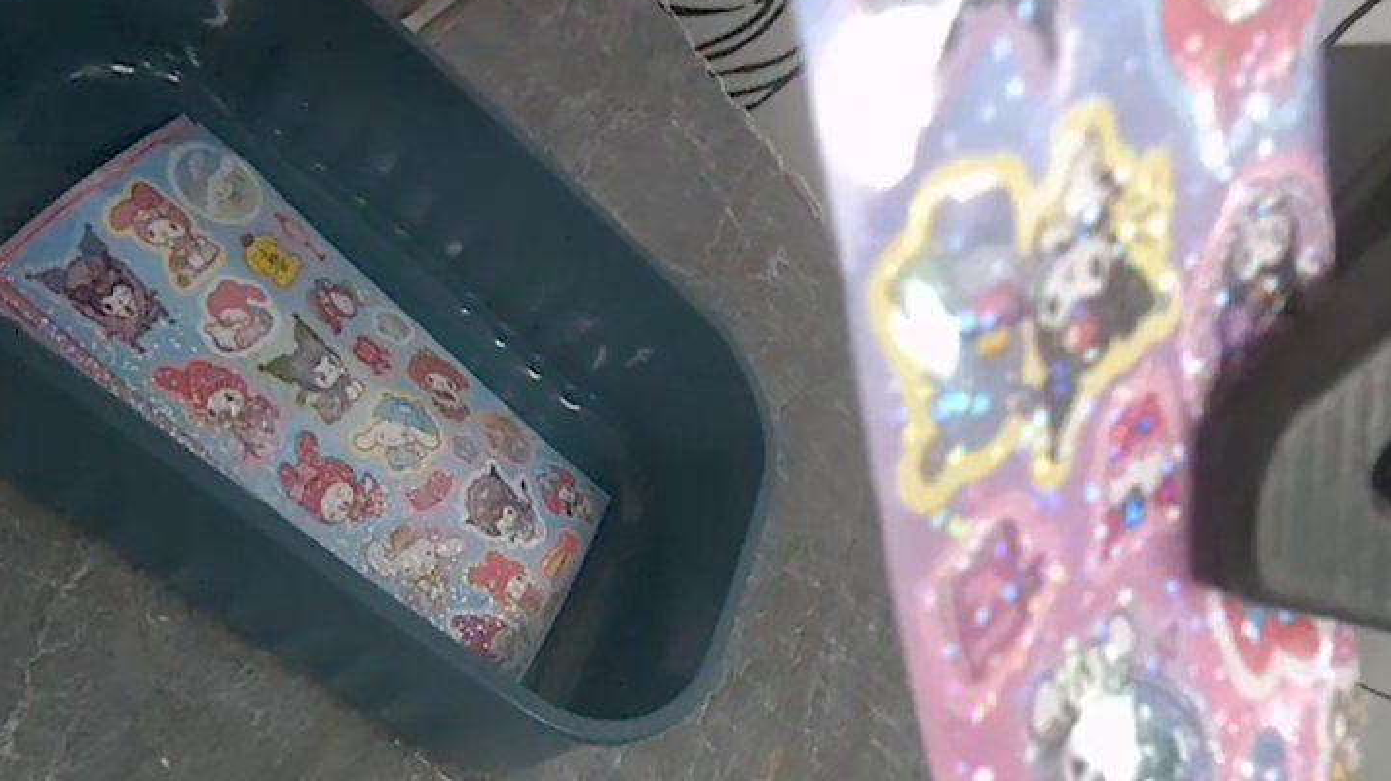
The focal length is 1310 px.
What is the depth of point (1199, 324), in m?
0.105
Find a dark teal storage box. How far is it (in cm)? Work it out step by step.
Location: (152, 2)
Endpoints: (125, 551), (502, 118)
Span in the image = √((502 − 125)² + (551 − 118)²) = 574 px
Real span ≈ 16.9 cm
Distance from the camera = focal length × real span ÷ span in the image = 1310 × 16.9 ÷ 574 = 38.6 cm
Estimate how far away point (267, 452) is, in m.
0.369
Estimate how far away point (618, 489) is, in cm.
46.4
